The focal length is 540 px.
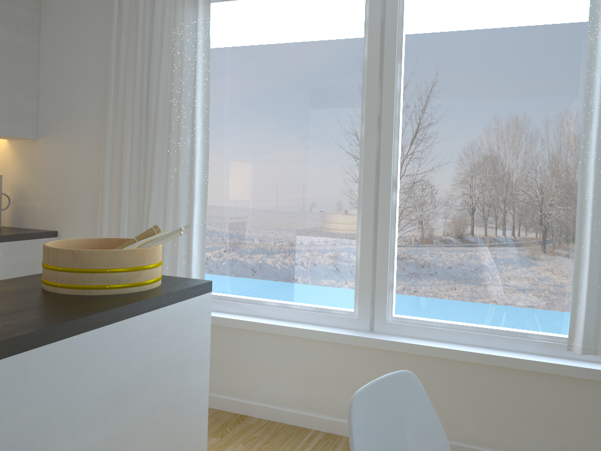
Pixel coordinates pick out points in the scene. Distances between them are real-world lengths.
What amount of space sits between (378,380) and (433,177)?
177 cm

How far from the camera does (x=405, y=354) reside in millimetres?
2763

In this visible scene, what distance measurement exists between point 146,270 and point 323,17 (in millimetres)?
1844

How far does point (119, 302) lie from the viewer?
1573 millimetres

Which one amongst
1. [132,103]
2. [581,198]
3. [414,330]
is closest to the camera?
[581,198]

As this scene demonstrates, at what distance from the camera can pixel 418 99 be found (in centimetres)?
275

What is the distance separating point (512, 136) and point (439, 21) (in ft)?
2.26

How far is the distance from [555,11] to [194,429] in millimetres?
2394

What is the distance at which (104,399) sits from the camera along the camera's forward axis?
1.49m

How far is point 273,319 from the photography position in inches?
122

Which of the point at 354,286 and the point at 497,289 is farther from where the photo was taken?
the point at 354,286

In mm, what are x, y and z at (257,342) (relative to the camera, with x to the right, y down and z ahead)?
(-243, 652, 3074)

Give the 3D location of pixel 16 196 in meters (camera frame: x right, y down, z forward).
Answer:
(-1.94, -0.20, 3.71)

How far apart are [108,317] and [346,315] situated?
1675 mm

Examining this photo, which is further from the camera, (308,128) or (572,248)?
(308,128)

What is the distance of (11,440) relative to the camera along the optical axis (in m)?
1.22

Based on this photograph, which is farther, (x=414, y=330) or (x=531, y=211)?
(x=414, y=330)

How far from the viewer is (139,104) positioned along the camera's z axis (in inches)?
127

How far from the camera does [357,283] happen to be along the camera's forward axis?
9.56 ft

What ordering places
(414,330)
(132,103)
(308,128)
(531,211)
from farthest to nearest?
1. (132,103)
2. (308,128)
3. (414,330)
4. (531,211)

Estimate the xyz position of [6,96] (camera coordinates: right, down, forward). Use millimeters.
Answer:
(-1848, -807, 3376)

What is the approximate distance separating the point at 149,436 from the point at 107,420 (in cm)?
22

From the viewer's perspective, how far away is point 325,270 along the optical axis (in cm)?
300
